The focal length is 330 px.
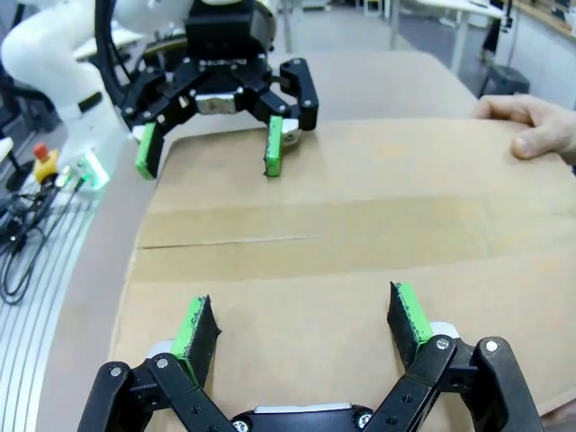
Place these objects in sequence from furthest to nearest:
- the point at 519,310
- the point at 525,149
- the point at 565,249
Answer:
1. the point at 525,149
2. the point at 565,249
3. the point at 519,310

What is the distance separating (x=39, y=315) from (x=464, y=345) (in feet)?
1.987

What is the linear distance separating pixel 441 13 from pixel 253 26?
15.325 feet

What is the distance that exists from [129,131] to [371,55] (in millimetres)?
555

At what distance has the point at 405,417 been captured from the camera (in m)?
0.067

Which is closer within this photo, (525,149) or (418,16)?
(525,149)

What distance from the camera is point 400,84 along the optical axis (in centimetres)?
53.4

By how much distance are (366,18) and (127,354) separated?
14.201ft

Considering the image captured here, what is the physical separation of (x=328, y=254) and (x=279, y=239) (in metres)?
0.029

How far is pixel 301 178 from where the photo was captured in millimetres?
221

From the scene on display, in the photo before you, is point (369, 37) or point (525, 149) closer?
point (525, 149)

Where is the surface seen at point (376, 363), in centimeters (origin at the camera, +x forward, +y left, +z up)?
(12.5, -3.7, -5.8)

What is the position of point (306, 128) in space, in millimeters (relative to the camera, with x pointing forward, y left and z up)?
(236, -13, 71)

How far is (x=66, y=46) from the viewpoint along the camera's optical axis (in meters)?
0.405

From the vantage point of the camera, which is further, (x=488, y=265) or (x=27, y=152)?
(x=27, y=152)

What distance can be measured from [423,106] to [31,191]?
35.07 inches

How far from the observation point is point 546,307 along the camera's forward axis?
0.128m

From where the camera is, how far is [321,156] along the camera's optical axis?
0.235 m

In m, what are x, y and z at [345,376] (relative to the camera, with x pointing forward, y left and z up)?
(0.124, -0.023, -0.063)

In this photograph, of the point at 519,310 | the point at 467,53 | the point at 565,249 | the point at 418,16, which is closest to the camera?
the point at 519,310

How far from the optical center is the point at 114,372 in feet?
0.295

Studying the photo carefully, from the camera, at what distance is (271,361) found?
0.139 meters

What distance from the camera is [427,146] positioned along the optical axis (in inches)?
9.27
